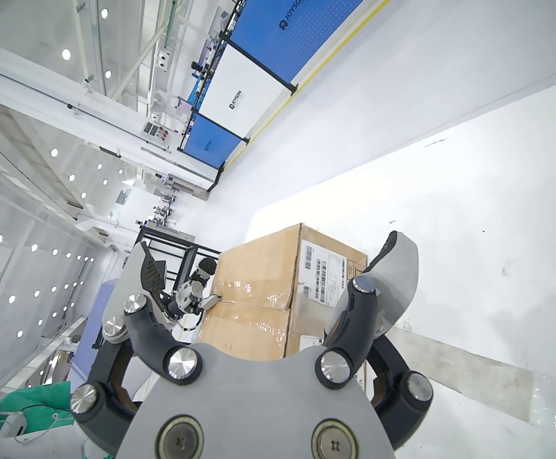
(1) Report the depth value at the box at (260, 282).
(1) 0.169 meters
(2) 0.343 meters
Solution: (2) 0.343 meters
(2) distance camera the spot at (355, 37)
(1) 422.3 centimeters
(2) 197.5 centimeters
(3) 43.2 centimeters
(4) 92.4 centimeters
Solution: (2) 197.5 centimeters
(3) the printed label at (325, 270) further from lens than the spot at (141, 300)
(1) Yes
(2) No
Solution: (1) Yes
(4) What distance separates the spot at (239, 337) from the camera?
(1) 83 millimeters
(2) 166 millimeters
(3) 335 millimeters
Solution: (3) 335 millimeters
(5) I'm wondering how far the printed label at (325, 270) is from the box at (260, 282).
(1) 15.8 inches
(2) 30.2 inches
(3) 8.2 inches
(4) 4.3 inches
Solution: (4) 4.3 inches
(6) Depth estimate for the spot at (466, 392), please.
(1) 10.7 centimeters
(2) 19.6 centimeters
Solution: (2) 19.6 centimeters
